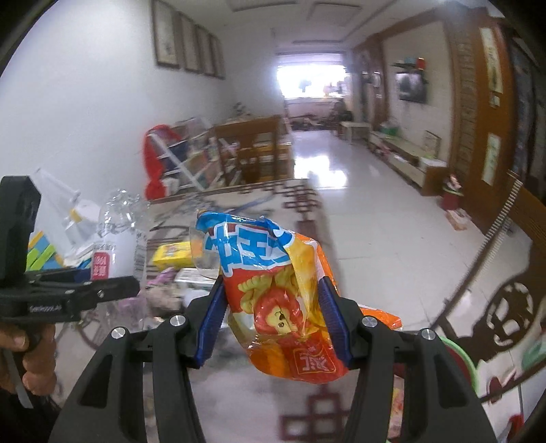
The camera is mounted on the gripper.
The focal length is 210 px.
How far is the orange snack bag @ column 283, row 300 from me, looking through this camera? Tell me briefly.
It's roughly 10.5 cm from the lens.
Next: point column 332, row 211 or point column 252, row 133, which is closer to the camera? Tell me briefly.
point column 252, row 133
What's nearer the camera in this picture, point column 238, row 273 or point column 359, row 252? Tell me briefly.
The closer one is point column 238, row 273.
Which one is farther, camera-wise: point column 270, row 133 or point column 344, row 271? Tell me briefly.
My answer is point column 344, row 271.
